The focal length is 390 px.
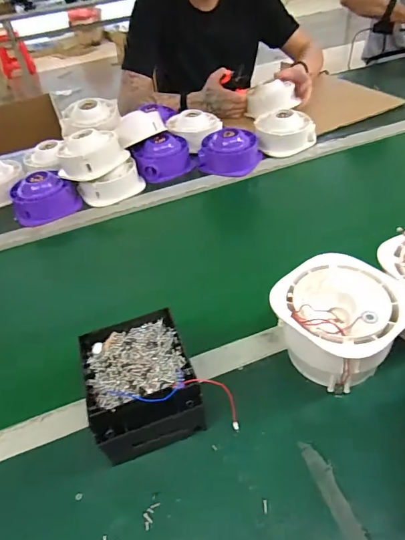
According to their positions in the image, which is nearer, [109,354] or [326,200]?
[109,354]

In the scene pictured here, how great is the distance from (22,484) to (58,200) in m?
0.551

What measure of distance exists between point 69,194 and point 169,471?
0.601 meters

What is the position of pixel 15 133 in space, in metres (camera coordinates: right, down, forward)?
(-0.880, -0.644, 1.829)

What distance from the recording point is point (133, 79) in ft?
3.896

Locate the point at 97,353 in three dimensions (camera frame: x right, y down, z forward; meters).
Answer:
(-0.129, 0.102, 0.475)

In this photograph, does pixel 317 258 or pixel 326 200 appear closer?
pixel 317 258

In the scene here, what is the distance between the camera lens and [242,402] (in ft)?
1.544

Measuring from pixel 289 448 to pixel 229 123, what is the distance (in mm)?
920

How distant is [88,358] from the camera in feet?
1.539

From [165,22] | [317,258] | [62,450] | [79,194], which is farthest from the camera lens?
[165,22]

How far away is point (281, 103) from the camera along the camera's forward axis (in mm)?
1017

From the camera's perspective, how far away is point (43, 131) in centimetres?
190.7

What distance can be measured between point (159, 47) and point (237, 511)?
1312 millimetres

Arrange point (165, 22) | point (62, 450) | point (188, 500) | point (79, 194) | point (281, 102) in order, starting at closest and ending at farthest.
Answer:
point (188, 500) → point (62, 450) → point (79, 194) → point (281, 102) → point (165, 22)

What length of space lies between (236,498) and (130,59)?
1.258 meters

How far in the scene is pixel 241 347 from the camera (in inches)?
20.73

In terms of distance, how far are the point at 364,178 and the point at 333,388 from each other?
77.2 cm

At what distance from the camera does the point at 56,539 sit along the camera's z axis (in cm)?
38.7

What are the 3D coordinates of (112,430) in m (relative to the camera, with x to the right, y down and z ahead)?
(-0.094, 0.168, 0.405)

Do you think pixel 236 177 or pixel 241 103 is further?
pixel 241 103

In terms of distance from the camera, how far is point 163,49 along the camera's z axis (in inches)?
49.95

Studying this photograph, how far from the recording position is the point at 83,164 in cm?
78.0
